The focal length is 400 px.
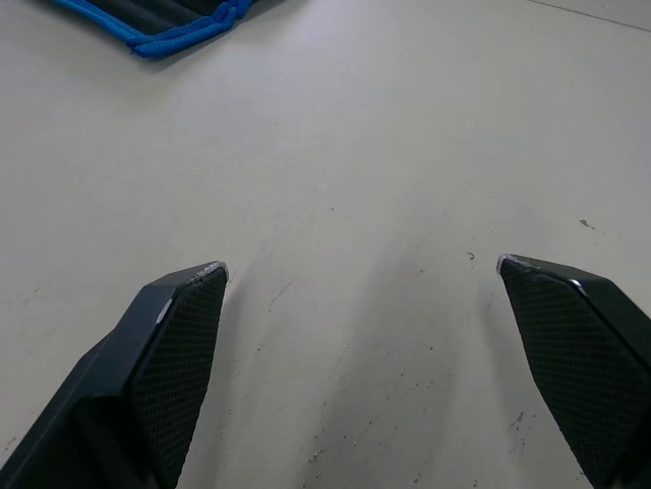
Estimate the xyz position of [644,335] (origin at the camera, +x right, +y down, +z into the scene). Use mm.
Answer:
(50, 14, 61)

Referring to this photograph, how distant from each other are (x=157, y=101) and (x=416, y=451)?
16.0 cm

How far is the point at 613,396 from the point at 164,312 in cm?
7.4

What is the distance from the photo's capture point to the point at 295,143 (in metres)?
0.15

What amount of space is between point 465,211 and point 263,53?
0.400 feet

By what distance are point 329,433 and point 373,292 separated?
0.04m

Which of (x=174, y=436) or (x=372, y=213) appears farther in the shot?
(x=372, y=213)

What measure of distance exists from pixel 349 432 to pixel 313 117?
0.391 ft

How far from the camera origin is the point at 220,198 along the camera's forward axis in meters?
0.14

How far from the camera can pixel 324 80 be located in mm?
180

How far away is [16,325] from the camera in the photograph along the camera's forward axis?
107mm

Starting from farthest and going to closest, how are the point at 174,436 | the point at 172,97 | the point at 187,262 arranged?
the point at 172,97
the point at 187,262
the point at 174,436

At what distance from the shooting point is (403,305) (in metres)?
0.12

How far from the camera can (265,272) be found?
0.12 metres

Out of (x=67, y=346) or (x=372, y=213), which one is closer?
(x=67, y=346)

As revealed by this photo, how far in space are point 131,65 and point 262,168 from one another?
0.292 ft

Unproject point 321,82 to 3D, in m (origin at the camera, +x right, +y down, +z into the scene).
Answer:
(-0.002, -0.072, 0.179)

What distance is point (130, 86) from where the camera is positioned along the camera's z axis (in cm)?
17.0

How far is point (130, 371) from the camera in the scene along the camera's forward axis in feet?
0.19

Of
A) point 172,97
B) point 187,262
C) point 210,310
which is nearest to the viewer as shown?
point 210,310

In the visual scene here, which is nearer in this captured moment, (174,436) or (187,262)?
(174,436)

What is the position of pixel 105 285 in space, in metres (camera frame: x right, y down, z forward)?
(-0.064, 0.013, 0.115)

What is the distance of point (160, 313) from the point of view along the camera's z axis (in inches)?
2.65
